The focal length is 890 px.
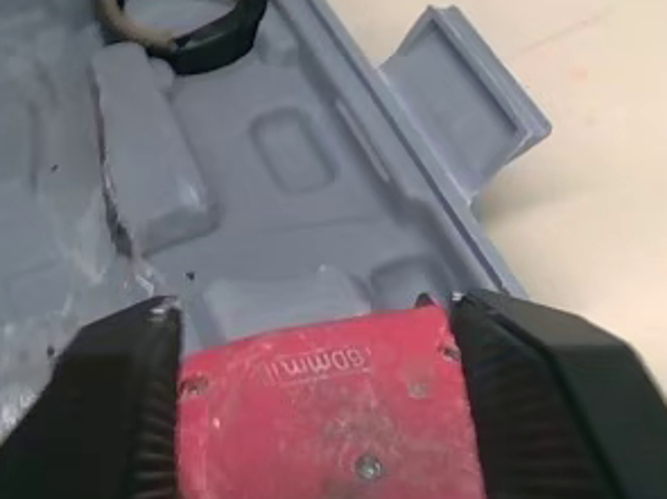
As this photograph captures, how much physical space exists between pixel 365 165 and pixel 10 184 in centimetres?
8.2

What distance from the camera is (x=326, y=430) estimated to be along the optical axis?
0.484 ft

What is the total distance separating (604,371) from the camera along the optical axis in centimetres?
7.6

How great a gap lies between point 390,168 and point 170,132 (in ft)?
0.165

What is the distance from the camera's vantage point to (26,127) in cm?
20.9

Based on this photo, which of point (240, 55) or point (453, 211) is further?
point (240, 55)

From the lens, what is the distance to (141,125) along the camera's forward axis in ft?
0.654

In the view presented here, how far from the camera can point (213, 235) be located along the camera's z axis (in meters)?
0.188

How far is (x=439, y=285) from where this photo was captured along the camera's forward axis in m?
0.183

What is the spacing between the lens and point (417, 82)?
20.0cm

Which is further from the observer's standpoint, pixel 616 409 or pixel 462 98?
pixel 462 98

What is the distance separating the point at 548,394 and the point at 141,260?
12.4 centimetres

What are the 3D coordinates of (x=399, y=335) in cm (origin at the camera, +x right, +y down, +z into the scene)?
(1.1, 1.5, 16.1)

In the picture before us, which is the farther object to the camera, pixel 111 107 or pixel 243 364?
pixel 111 107

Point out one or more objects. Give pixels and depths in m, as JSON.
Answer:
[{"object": "tape measure", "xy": [342, 464], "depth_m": 0.144}]

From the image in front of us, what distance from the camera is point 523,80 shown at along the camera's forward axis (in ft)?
0.750

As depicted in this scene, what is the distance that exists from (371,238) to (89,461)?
0.417 feet

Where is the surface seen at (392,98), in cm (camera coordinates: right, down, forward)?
(1.3, -3.4, 20.1)
